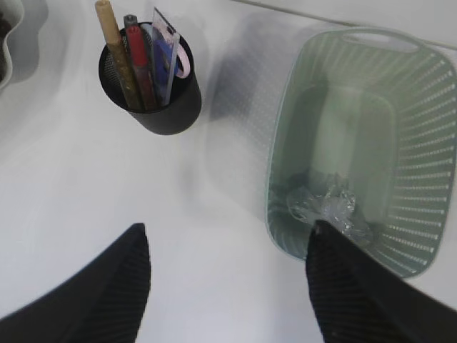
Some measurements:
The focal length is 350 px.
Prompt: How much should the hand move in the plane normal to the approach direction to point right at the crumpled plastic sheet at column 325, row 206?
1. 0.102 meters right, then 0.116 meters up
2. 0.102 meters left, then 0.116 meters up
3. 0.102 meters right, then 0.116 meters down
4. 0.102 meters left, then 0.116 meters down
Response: 3. 0.102 meters right, then 0.116 meters down

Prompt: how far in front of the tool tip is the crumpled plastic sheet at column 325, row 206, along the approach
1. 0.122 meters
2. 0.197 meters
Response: 2. 0.197 meters

